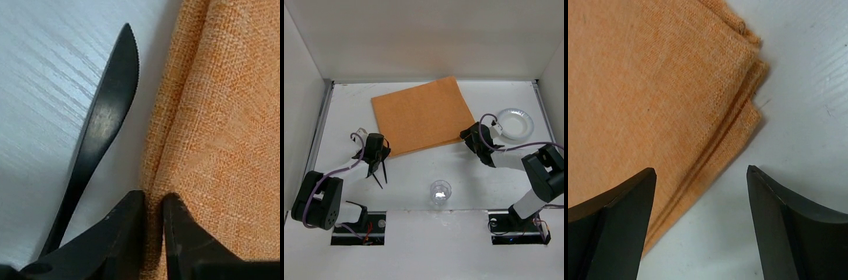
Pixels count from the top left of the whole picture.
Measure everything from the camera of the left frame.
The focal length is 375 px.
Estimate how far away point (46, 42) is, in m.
0.132
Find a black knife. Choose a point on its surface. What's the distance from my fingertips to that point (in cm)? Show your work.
Where the fingertips would meet: pixel (158, 199), depth ≈ 14.9 cm
Black knife: pixel (104, 119), depth ≈ 14.9 cm
Forward = object depth - fingertip depth = 14.9 - 14.9 = 0.0 cm
Right of the fingertips ≈ -2.2 cm
Down from the fingertips ≈ -3.1 cm
Distance = sqrt(forward^2 + right^2 + down^2) = sqrt(0.0^2 + (-2.2)^2 + (-3.1)^2) = 3.8 cm
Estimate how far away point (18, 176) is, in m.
0.136
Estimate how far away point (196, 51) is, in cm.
15.4
